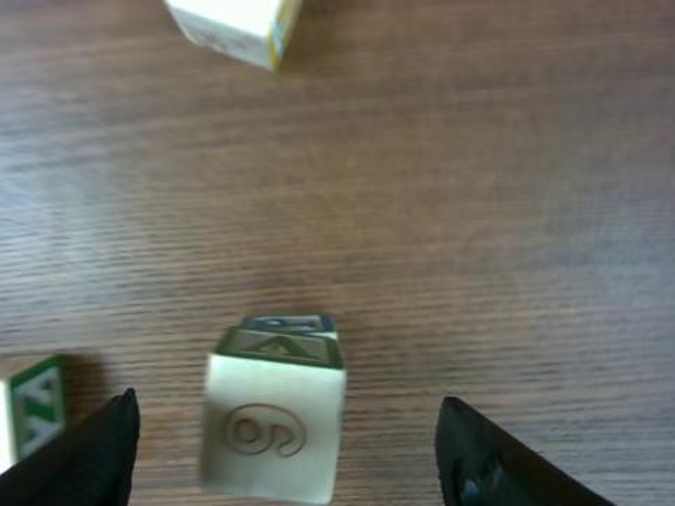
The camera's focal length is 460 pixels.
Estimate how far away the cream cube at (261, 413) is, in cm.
9.5
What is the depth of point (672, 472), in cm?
15.4
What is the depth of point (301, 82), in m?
0.153
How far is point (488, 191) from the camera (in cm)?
15.2
